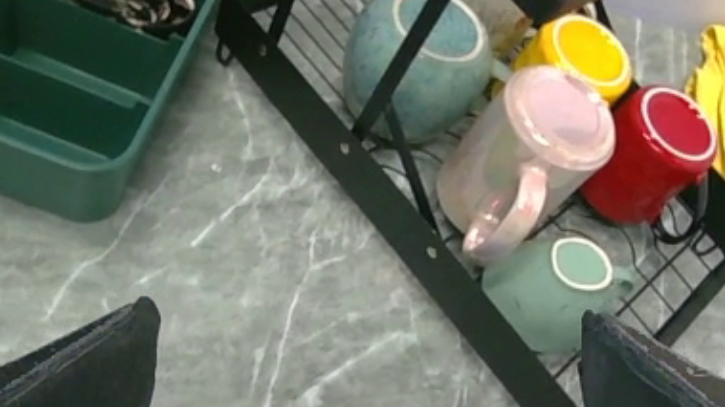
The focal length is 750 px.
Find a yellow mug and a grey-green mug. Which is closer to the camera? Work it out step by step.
Yellow mug: at (576, 44), depth ≈ 58.4 cm
Grey-green mug: at (559, 279), depth ≈ 50.2 cm
Comparison: 50.2 < 58.4
Closer: grey-green mug
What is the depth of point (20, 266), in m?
0.460
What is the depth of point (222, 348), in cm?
48.4
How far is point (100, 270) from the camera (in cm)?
47.7
